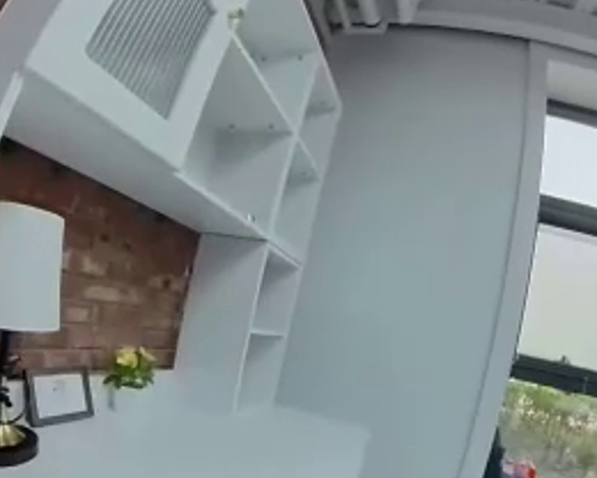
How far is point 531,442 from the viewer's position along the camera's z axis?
131.9 centimetres

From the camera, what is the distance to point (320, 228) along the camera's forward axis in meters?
1.595

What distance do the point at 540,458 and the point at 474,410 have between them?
0.683 metres

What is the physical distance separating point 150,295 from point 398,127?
1.300 metres

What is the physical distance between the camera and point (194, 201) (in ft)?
2.590

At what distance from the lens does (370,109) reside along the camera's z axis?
67.42 inches

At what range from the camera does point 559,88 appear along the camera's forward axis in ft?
5.626

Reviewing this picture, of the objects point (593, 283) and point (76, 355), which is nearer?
point (76, 355)

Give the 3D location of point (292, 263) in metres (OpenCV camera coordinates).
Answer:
(-0.021, 0.081, 1.215)

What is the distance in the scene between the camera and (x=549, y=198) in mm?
1628

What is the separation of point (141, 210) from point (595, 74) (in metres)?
2.216

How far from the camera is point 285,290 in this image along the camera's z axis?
1238mm

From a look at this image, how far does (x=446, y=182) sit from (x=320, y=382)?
105.2cm

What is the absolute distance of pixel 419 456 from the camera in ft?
3.884

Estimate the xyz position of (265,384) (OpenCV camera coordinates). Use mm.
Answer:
(-130, 511, 1162)

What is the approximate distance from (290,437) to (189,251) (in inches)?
26.79

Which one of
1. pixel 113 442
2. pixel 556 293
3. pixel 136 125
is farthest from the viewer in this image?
pixel 556 293

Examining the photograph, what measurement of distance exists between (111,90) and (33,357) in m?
0.588

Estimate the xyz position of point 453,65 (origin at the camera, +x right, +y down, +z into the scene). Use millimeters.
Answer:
(751, -928, 1680)

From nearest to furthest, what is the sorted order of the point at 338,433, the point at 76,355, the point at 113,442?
the point at 113,442
the point at 76,355
the point at 338,433

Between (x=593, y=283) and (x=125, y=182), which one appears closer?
(x=125, y=182)

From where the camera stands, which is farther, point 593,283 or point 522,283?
point 593,283

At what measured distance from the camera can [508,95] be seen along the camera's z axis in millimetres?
1552
